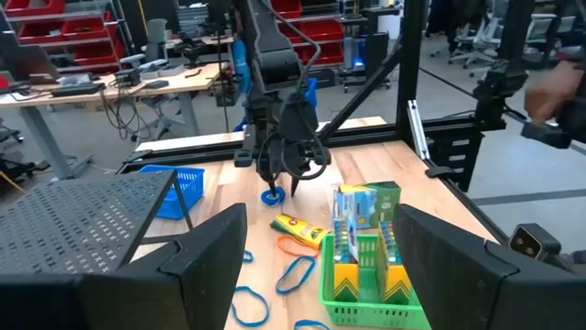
### How far would the fingers have to move in a straight line to touch the green basket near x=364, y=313?
A) 111.1 inches B) 51.2 inches C) 23.6 inches D) 10.9 inches
D)

### Tell me the distance from the viewpoint to the small green-and-yellow crayon box near x=394, y=280.
A) 2.7 inches B) 12.8 inches C) 5.8 inches
B)

### Q: in the gripper frame, how should the end effector translate to align with the small green-and-yellow crayon box near x=394, y=280?
A) right by 3.9 inches / down by 6.8 inches B) left by 3.9 inches / down by 6.8 inches C) right by 3.9 inches / up by 6.8 inches D) left by 3.9 inches / up by 6.8 inches
A)

